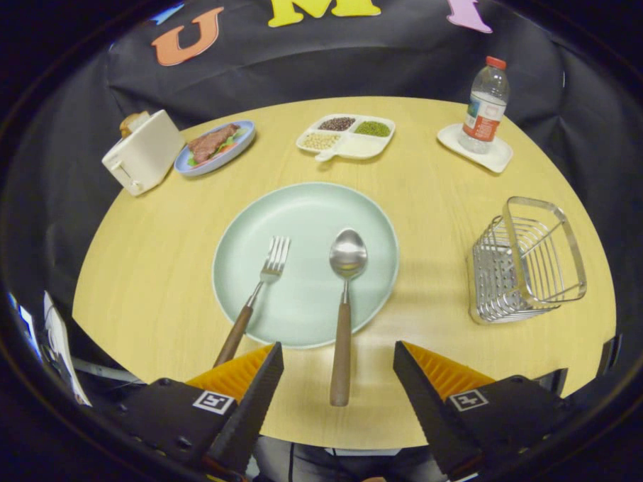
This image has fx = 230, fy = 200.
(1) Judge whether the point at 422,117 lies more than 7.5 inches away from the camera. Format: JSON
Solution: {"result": true}
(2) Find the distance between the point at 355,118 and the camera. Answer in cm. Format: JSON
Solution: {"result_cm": 41.0}
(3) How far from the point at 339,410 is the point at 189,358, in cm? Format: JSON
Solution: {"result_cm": 17.9}
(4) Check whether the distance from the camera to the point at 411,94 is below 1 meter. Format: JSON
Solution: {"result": true}
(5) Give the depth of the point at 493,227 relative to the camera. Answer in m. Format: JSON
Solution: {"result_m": 0.156}
